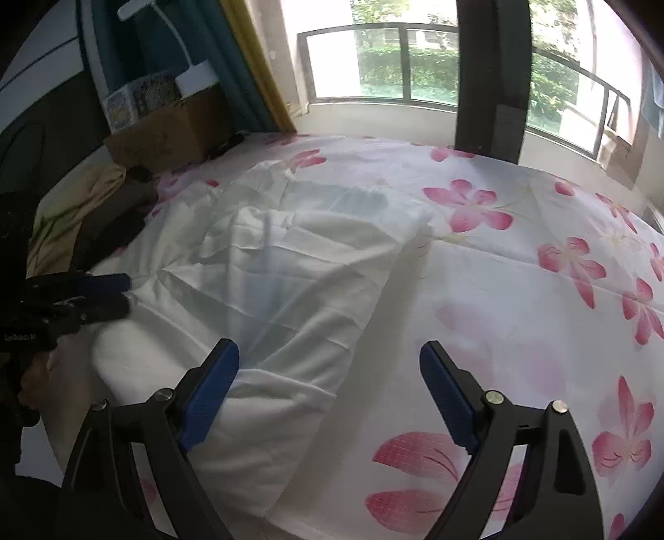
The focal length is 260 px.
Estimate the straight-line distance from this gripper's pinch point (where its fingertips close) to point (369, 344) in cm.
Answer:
3.5

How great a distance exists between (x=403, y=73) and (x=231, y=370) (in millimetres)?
1919

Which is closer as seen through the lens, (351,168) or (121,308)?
(121,308)

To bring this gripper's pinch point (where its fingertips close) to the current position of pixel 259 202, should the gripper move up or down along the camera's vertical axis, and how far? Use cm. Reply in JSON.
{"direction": "up", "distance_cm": 10.7}

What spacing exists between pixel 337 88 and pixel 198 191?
1856mm

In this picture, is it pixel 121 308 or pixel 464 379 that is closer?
pixel 464 379

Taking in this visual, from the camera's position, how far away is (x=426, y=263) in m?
0.193

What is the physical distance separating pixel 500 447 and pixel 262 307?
0.139 meters

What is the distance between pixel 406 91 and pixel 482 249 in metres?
1.777

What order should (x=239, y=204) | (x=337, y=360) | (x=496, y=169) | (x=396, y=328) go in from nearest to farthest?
1. (x=337, y=360)
2. (x=396, y=328)
3. (x=239, y=204)
4. (x=496, y=169)

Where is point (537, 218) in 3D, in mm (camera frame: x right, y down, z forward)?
(231, -65, 212)

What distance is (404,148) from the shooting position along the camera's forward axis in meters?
0.343

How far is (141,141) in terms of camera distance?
1.166 ft

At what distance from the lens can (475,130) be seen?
321mm

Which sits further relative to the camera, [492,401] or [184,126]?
[184,126]

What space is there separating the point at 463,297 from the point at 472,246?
59 mm

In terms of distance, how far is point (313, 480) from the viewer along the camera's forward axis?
4.09 inches

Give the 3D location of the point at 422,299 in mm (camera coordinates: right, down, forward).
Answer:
(65, 16, 171)

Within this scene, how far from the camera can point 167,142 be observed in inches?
14.18

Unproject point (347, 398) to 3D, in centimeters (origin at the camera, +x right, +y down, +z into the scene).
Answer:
(1.0, 7.0, 13.4)

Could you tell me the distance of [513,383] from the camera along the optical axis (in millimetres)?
119

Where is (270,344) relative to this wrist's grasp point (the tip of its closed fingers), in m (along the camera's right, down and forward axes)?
(-0.035, 0.002, 0.010)

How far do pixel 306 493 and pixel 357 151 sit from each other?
39.0 cm

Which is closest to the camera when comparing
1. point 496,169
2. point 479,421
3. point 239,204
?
point 479,421

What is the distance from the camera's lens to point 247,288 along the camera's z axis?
6.24 inches

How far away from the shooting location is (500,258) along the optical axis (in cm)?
18.5

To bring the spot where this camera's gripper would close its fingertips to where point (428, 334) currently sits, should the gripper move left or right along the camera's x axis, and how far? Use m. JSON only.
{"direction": "right", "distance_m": 0.061}
